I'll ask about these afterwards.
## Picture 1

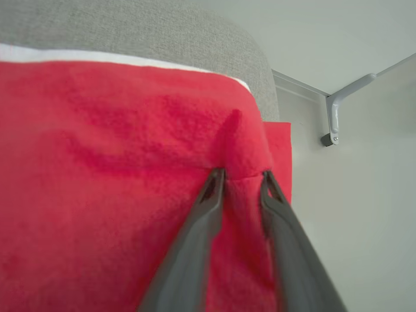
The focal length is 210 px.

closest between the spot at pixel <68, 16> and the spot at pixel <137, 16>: the spot at pixel <68, 16>
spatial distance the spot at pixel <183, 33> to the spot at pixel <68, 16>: 10.0 cm
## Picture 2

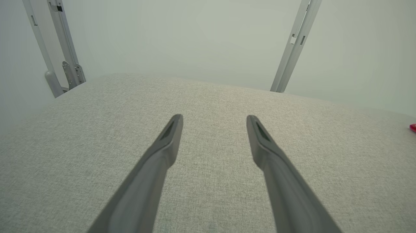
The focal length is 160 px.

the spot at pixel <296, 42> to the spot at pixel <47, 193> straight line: 81.9 cm
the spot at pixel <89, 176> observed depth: 18.9 cm
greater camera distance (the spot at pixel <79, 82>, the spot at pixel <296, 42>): the spot at pixel <79, 82>
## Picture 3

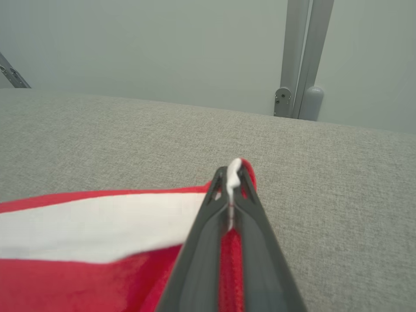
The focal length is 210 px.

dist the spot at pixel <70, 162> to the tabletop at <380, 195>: 26.1 cm
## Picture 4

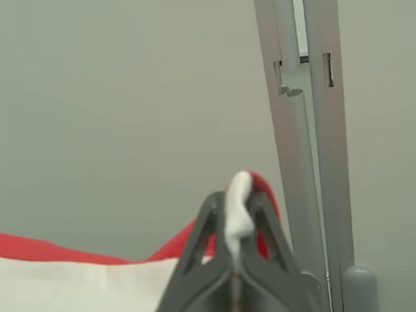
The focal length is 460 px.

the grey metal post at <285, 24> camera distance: 45.4 cm
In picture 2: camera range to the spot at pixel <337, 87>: 72.9 cm
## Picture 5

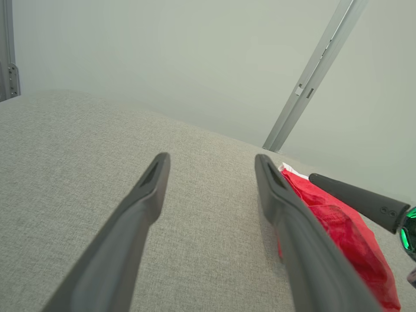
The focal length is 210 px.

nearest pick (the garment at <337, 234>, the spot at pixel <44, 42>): the garment at <337, 234>
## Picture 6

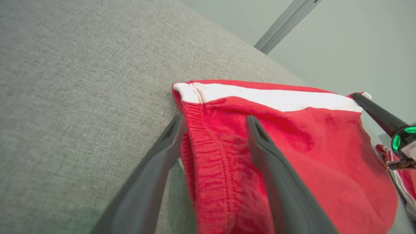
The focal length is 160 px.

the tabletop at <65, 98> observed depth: 9.6 cm
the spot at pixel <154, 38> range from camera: 16.1 cm
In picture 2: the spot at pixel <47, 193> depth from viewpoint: 16.8 cm
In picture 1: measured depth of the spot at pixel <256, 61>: 27.0 cm
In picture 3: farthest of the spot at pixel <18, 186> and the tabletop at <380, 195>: the spot at pixel <18, 186>
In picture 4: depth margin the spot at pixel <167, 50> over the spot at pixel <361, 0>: 6.8 cm
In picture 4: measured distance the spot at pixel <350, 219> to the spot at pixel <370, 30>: 21.1 cm
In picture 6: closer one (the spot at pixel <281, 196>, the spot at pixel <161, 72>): the spot at pixel <281, 196>
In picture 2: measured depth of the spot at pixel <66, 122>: 25.9 cm
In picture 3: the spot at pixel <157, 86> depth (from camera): 61.1 cm
